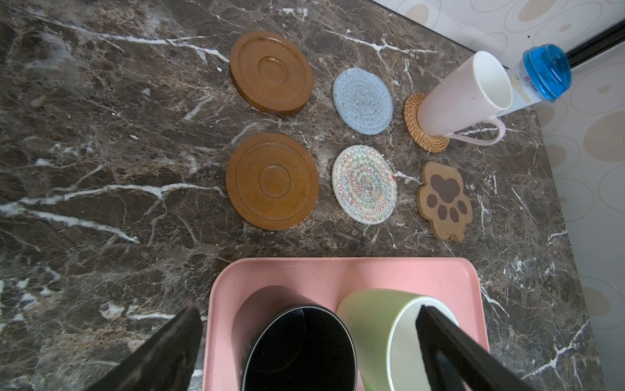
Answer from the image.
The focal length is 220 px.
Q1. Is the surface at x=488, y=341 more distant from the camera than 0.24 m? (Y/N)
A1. Y

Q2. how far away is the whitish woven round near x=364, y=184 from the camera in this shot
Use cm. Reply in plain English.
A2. The distance from the camera to the whitish woven round near x=364, y=184 is 30.3 cm.

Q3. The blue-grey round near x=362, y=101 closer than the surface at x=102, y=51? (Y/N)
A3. N

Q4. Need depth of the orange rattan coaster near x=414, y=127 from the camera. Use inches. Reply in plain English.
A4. Looking through the camera, the orange rattan coaster near x=414, y=127 is about 14.5 in away.

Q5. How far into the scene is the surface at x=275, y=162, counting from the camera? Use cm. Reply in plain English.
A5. Looking through the camera, the surface at x=275, y=162 is about 26.1 cm away.

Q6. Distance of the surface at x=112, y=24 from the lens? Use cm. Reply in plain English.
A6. The camera is separated from the surface at x=112, y=24 by 23.4 cm.

